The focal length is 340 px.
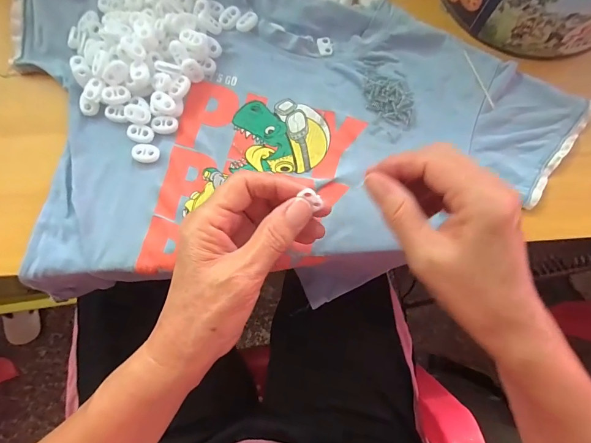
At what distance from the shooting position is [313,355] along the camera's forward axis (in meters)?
0.41

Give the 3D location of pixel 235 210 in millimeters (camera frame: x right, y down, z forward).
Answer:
(-37, -7, 213)

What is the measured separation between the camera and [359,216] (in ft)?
0.94

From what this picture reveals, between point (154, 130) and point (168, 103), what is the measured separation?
0.03 m

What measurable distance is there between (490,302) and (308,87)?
8.76 inches

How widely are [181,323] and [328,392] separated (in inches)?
9.87

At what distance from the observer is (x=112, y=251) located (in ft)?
0.92

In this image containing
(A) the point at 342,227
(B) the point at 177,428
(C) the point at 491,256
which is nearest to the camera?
(C) the point at 491,256

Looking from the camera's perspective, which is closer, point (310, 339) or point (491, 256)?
point (491, 256)

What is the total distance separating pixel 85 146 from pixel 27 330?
2.221 feet

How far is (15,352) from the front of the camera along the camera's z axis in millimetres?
749

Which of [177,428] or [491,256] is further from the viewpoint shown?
[177,428]

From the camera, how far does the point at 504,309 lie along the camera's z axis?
191mm

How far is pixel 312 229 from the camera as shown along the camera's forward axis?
24.0 centimetres

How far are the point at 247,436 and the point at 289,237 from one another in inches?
10.91

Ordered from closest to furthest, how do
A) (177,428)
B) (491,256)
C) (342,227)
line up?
(491,256) → (342,227) → (177,428)

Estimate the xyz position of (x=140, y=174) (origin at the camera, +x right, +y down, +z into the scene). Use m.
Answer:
(-0.131, -0.040, 0.291)

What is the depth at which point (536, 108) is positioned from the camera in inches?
11.84

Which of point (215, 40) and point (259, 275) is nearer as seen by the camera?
point (259, 275)

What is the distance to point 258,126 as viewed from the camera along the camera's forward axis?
0.989 feet

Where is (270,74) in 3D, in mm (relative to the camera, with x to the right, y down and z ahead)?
(-23, -132, 309)

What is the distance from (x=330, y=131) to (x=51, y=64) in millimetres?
251

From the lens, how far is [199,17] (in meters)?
0.30
